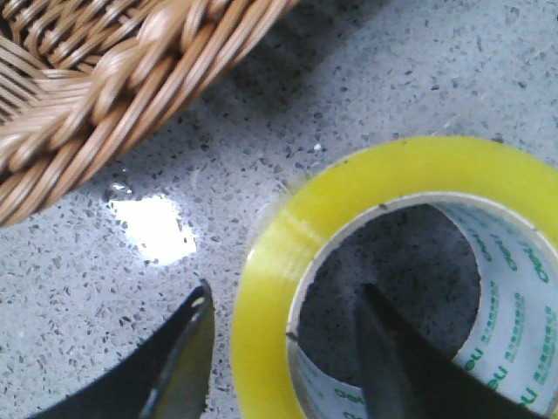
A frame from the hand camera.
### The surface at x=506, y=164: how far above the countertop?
About 1.9 inches.

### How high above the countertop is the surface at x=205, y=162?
About 0.0 inches.

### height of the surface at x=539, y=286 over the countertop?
About 1.5 inches.

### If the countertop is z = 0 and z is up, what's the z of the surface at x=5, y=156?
About 2.6 inches.

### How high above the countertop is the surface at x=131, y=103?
About 2.5 inches.

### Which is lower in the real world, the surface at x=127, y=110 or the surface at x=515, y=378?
The surface at x=515, y=378.

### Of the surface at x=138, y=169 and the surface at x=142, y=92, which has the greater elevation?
The surface at x=142, y=92.

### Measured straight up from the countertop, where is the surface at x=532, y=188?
About 1.9 inches.

